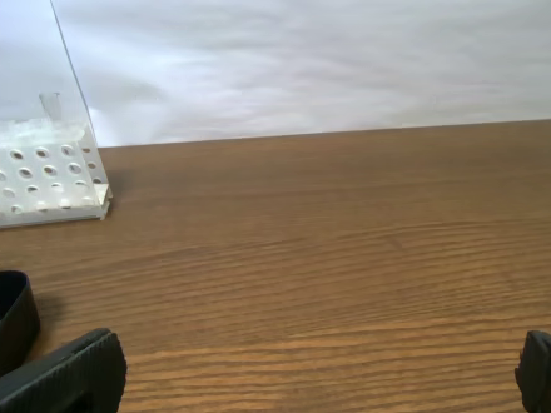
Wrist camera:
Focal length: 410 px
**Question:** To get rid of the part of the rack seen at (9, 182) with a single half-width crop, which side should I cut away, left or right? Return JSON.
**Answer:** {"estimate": "left"}

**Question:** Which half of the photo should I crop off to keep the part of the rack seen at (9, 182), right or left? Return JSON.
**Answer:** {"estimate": "right"}

